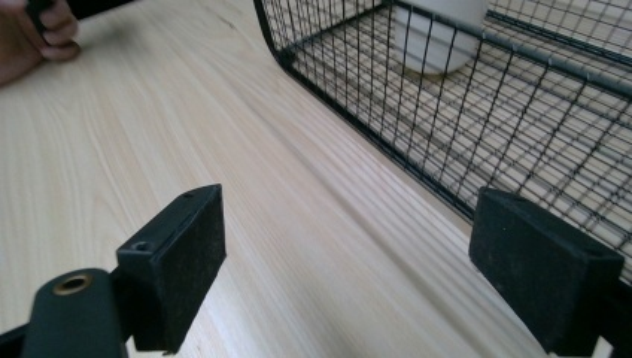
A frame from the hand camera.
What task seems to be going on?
Possibly reaching toward a wire basket

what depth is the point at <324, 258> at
The depth is 7.4 in.

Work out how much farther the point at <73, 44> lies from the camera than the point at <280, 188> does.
That's about 6.2 in.

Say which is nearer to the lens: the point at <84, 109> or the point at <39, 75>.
Going with the point at <84, 109>.

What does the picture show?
Two black gripper fingers are over a pale wood-grain surface beside a black wire basket holding a white object, with part of a hand at the upper left.

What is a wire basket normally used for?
It is used for holding and storing items.

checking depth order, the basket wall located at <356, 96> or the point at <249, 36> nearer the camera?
The basket wall located at <356, 96> sits closer.

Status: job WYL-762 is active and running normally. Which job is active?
WYL-762

